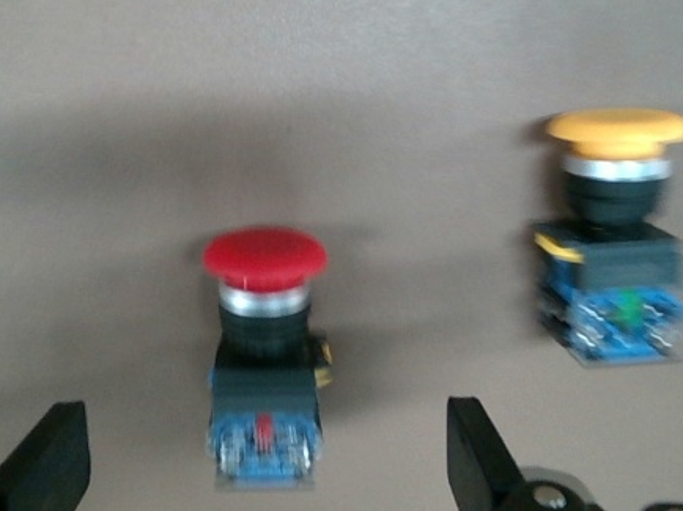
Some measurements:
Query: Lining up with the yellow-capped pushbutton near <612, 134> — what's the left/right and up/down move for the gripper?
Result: Shift 100 mm right and 73 mm up.
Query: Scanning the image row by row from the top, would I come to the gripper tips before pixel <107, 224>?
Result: No.
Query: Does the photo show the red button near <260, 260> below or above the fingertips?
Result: The red button near <260, 260> appears above the fingertips in the photo.
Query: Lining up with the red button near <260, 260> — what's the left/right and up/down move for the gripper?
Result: Shift 3 mm left and 36 mm up.
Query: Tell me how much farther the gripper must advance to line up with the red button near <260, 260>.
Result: Roughly 22 mm ahead of the tips.
